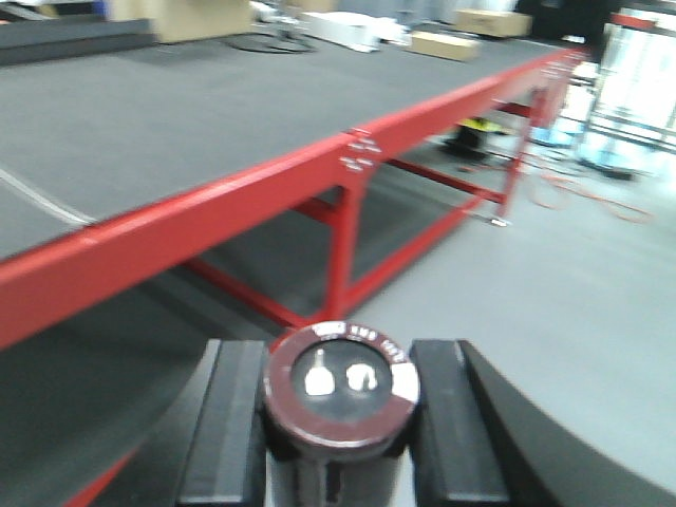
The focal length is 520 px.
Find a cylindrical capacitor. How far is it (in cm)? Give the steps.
Location: (341, 385)
Edge pixels: (268, 414), (411, 414)
Span in the image = 411 − 268 = 143 px
Real span ≈ 2.6 cm
Depth = focal length × real span ÷ span in the image = 520 × 2.6 ÷ 143 = 9.5 cm
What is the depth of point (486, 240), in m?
2.262
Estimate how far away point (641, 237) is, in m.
2.400
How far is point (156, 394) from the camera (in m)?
1.382
